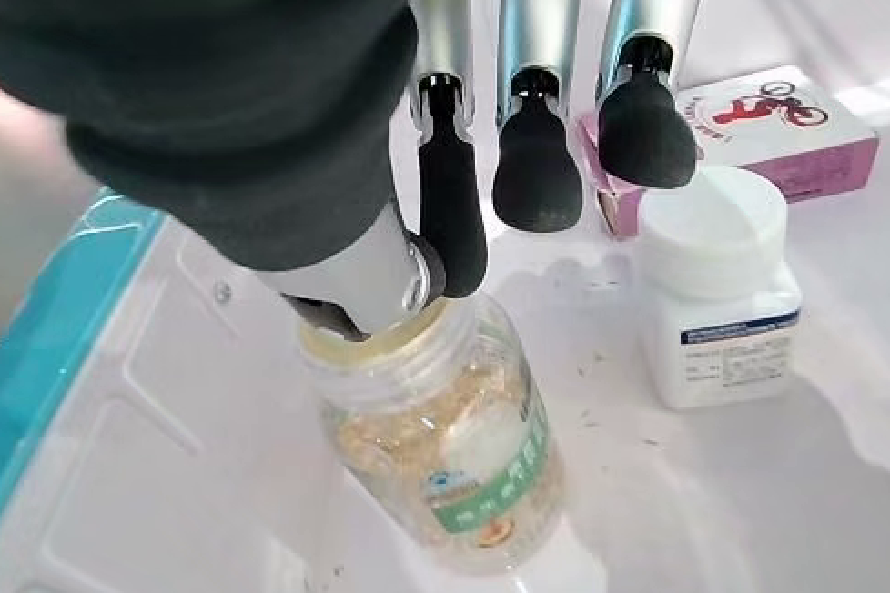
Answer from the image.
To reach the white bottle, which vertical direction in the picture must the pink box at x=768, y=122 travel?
down
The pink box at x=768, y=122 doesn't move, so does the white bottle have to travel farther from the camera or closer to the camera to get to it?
farther
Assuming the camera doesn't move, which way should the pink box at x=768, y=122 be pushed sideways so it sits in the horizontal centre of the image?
left
